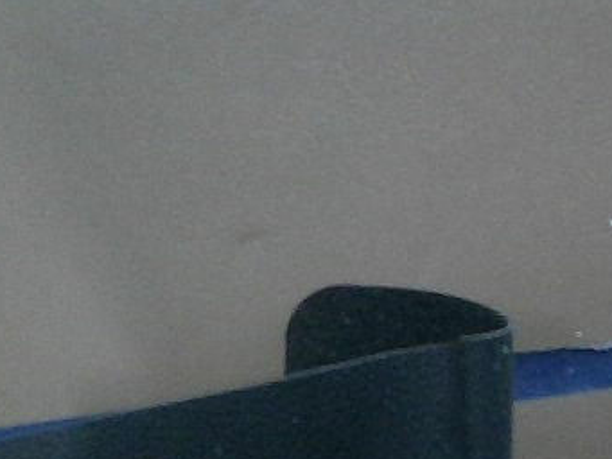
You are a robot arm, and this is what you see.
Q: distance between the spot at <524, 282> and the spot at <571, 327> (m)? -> 0.013
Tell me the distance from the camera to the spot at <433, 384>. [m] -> 0.156
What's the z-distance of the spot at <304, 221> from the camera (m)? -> 0.167
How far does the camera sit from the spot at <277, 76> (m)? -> 0.165
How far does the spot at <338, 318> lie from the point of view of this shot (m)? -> 0.168
